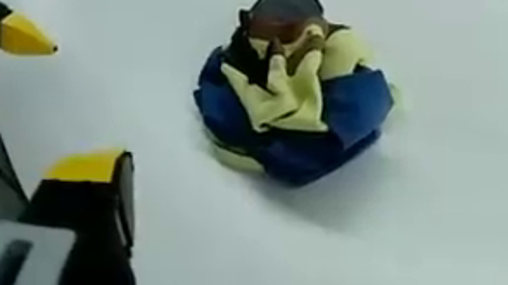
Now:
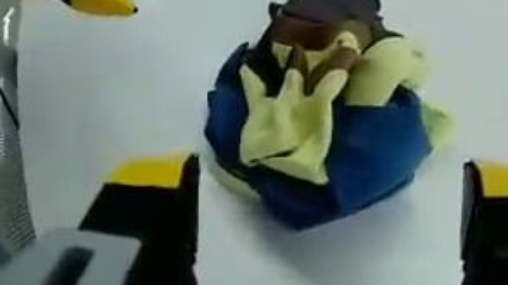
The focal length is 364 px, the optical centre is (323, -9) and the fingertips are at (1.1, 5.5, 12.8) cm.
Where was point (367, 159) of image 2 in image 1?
[352, 110]
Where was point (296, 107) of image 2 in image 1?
[289, 81]
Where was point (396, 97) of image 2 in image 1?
[358, 70]
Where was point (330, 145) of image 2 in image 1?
[323, 104]
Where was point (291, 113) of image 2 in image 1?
[287, 84]
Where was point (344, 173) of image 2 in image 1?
[338, 121]
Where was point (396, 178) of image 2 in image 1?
[368, 130]
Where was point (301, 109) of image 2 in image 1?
[293, 82]
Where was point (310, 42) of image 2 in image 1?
[280, 36]
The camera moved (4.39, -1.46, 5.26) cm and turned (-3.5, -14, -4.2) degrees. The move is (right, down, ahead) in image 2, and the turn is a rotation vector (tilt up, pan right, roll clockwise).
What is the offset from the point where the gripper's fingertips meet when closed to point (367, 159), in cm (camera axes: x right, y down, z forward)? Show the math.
In image 1: (352, 110)
Lens distortion: significant, but it mostly cancels in the depth
Without the rotation = (352, 110) rotated by (3.5, 14, 4.2) degrees = (435, 96)
Parallax in x = 435 − 367 = 68 px
Pixels from centre = 435 − 323 = 112 px
Depth = (focal length × move right − pixels from centre × move ahead) ÷ parallax = (364 × 4.39 − 112 × 5.26) ÷ 68 = (1597.96 − 589.12) ÷ 68 = 1008.84 ÷ 68 = 14.8 cm
Right of the camera ≈ 1.9 cm
Down from the camera ≈ 7.4 cm
Offset = (right, down, depth) − fingertips = (1.9, 7.4, 14.8) − (1.1, 5.5, 12.8) = (0.8, 1.9, 2.0) cm
Between the fingers? no
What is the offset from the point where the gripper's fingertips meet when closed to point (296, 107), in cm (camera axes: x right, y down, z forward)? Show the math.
In image 1: (289, 81)
Lens distortion: small
Without the rotation = (289, 81) rotated by (3.5, 14, 4.2) degrees = (373, 59)
Parallax in x = 373 − 296 = 77 px
Pixels from centre = 373 − 323 = 50 px
Depth = (focal length × move right − pixels from centre × move ahead) ÷ parallax = (364 × 4.39 − 50 × 5.26) ÷ 77 = (1597.96 − 263) ÷ 77 = 1334.96 ÷ 77 = 17.3 cm
Right of the camera ≈ -1.3 cm
Down from the camera ≈ 5.8 cm
Offset = (right, down, depth) − fingertips = (-1.3, 5.8, 17.3) − (1.1, 5.5, 12.8) = (-2.4, 0.3, 4.5) cm
Between the fingers? no
